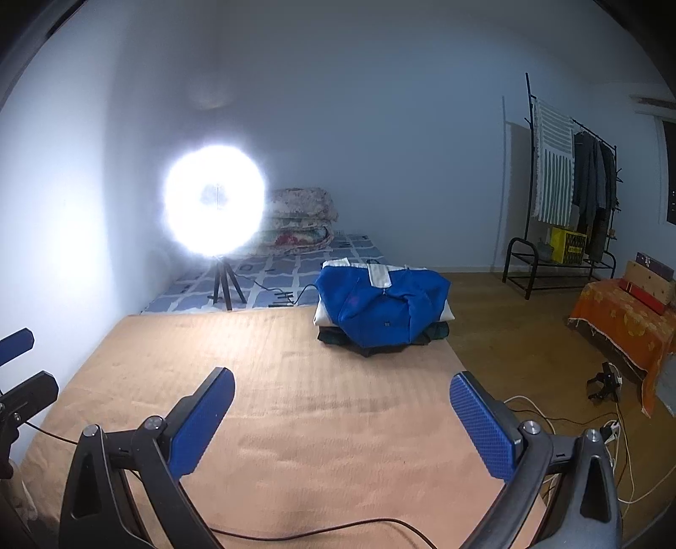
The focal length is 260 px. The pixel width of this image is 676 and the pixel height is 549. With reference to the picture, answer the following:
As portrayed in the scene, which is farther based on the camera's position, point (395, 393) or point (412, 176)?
point (412, 176)

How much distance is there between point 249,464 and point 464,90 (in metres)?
2.429

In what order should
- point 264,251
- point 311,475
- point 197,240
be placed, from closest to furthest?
point 311,475, point 197,240, point 264,251

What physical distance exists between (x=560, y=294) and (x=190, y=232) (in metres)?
2.537

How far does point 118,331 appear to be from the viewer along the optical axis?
59.9 centimetres

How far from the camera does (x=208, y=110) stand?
4.058 feet

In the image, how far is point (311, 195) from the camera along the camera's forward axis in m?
1.232

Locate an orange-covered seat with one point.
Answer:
(625, 321)

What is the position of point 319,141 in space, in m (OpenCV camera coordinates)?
(-0.115, -0.985, 1.554)

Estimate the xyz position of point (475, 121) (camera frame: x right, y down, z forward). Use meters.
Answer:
(1.111, -1.326, 1.551)

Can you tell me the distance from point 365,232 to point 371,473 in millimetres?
1690

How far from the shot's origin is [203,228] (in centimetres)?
72.3

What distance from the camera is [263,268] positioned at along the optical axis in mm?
1117

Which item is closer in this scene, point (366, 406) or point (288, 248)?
point (366, 406)

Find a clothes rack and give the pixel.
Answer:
[566,203]

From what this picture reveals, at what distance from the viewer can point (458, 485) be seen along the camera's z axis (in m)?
0.278

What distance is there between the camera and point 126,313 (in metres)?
0.707

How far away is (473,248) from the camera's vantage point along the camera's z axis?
201.6 centimetres

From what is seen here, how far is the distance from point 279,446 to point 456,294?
4.998 feet
